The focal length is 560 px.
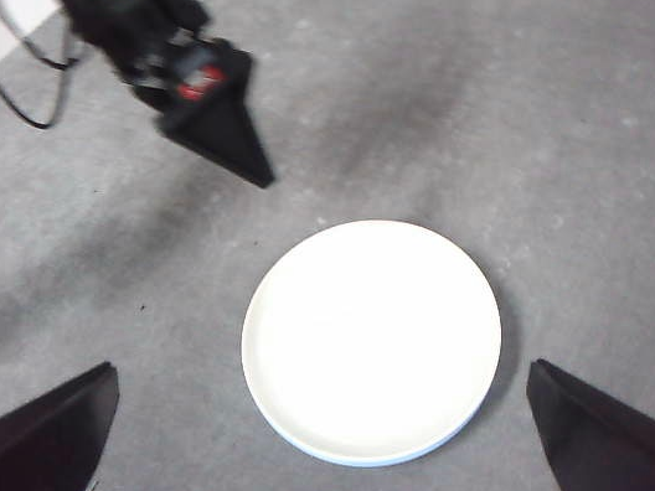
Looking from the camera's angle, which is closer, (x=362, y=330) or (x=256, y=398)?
(x=256, y=398)

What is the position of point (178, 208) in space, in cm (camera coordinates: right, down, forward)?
(-15.6, -3.8, 58.1)

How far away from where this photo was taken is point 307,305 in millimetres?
482

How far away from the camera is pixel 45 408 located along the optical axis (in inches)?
3.89

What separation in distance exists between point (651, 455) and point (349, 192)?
18.83 inches

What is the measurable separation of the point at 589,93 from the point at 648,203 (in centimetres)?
14.1

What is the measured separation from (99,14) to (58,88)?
1.644ft

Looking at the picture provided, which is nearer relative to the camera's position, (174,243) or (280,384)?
(280,384)

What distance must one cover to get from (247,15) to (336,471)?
0.59m

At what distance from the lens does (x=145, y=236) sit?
1.869ft

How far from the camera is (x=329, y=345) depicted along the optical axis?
18.21 inches

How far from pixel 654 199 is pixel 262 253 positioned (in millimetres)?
348

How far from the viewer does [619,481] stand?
0.09 metres

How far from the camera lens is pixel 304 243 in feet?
1.67

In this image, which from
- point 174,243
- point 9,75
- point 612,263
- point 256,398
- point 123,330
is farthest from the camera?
point 9,75

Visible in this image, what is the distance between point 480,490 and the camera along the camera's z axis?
1.275 feet

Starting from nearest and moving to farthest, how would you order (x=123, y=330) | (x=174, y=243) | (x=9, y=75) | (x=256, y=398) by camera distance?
(x=256, y=398) → (x=123, y=330) → (x=174, y=243) → (x=9, y=75)

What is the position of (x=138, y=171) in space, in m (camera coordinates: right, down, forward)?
(-0.211, -0.083, 0.624)

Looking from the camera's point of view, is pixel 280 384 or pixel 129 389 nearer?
pixel 280 384

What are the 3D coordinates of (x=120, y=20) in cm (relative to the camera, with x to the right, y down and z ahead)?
(-11.3, -12.3, 30.6)

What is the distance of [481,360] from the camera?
1.378 feet

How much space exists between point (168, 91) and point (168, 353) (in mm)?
249

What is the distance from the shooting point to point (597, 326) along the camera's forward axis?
43.4cm
